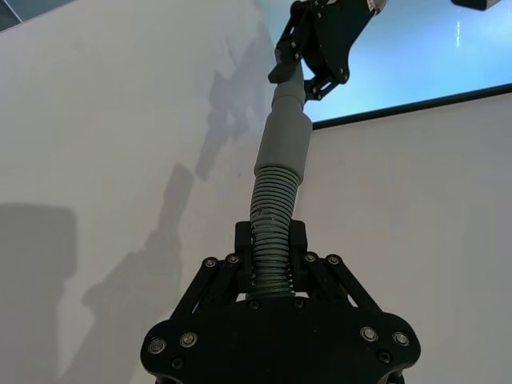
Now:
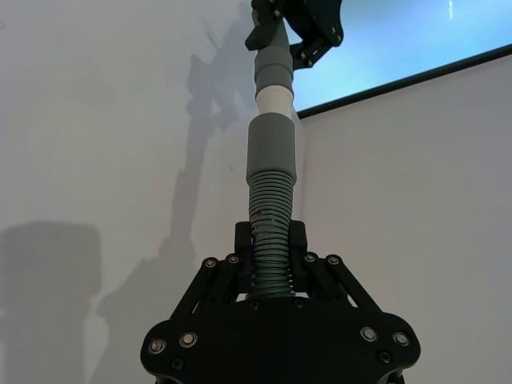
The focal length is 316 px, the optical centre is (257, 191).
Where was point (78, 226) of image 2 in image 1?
[114, 213]
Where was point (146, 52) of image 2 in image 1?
[177, 68]
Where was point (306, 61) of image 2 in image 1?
[316, 94]
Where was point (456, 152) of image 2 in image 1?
[445, 179]
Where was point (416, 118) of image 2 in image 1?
[412, 144]
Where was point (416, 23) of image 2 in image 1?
[422, 54]
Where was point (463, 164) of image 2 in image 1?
[450, 191]
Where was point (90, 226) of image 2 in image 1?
[122, 214]
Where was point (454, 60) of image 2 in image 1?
[454, 92]
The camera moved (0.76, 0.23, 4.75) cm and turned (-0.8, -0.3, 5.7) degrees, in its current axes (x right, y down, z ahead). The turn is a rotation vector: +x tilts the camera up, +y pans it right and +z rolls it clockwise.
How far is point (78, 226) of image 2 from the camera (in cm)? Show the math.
Match in image 1: (114, 213)
Lens distortion: small
Corrected for the turn = (114, 213) rotated by (0.8, 0.3, -5.7) degrees = (119, 222)
Disparity in x = 119 - 78 = 41 px
Pixels from centre = 119 - 257 = -138 px
Depth = (focal length * move right - pixels from centre * move ahead) / disparity = (316 * 0.76 - (-138) * 4.75) / 41 = (240.16 - (-655.5)) / 41 = 895.66 / 41 = 21.8 cm
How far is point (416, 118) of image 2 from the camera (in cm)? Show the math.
Match in image 1: (412, 144)
Lens distortion: small
Corrected for the turn = (412, 144) rotated by (0.8, 0.3, -5.7) degrees = (409, 124)
Disparity in x = 409 - 416 = -7 px, too small to triangulate
Depth by eye ≈ 71.2 cm
